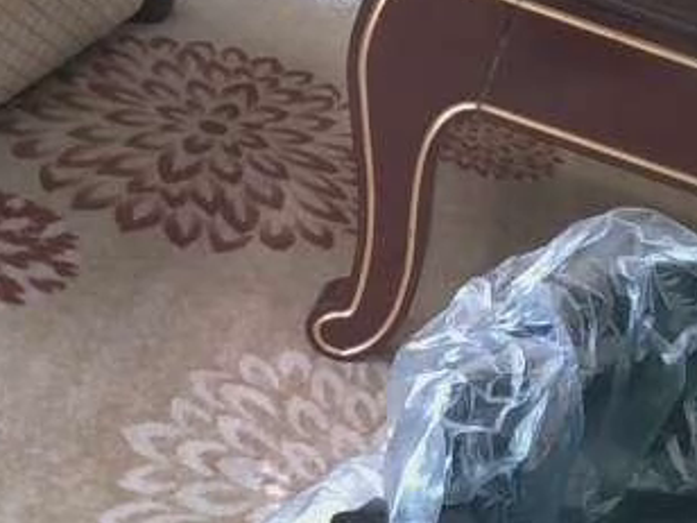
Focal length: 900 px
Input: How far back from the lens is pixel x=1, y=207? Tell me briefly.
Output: Close to 98.8 centimetres.
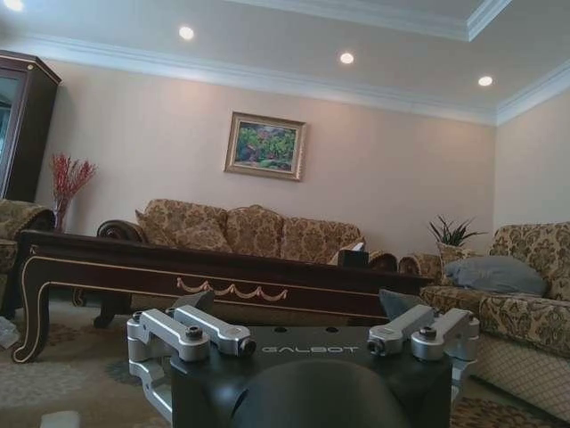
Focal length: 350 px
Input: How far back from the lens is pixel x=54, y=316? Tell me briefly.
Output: Close to 208.6 centimetres.
